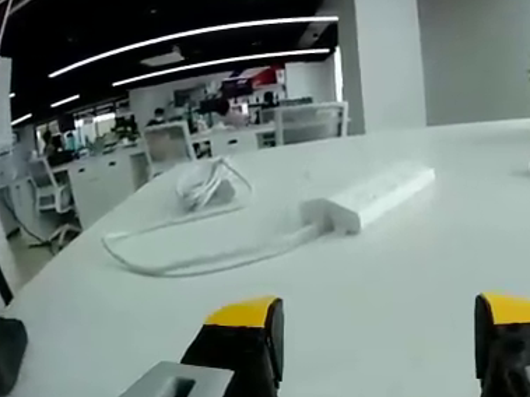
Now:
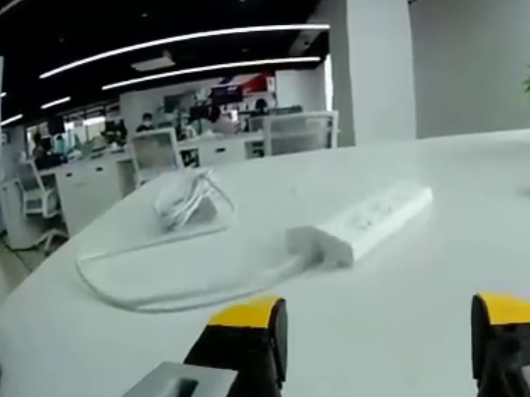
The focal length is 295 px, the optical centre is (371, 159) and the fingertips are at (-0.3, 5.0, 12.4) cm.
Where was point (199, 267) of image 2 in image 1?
[221, 238]
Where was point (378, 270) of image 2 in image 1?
[384, 239]
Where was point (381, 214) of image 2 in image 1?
[386, 189]
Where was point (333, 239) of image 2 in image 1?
[343, 210]
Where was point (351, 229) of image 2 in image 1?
[359, 201]
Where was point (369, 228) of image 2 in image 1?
[376, 200]
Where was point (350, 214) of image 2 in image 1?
[358, 189]
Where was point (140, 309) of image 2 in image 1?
[167, 275]
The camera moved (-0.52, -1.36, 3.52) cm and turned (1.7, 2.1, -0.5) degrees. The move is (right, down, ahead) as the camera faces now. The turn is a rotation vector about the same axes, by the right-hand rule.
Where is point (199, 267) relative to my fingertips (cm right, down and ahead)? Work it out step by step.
Same point in image 1: (221, 238)
Lens distortion: too large to triangulate
Estimated depth ≈ 24.2 cm
Right of the camera ≈ -17.0 cm
Down from the camera ≈ 10.7 cm
Offset = (right, down, depth) − fingertips = (-17.0, 10.7, 24.2) − (-0.3, 5.0, 12.4) = (-16.7, 5.7, 11.8) cm
Would closing now pinch that exact spot? no
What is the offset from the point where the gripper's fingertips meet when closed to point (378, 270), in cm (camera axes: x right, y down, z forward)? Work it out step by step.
Same point in image 1: (384, 239)
Lens distortion: too large to triangulate
Estimated depth ≈ 24.9 cm
Right of the camera ≈ 0.6 cm
Down from the camera ≈ 9.8 cm
Offset = (right, down, depth) − fingertips = (0.6, 9.8, 24.9) − (-0.3, 5.0, 12.4) = (0.9, 4.8, 12.5) cm
Would closing now pinch that exact spot? no
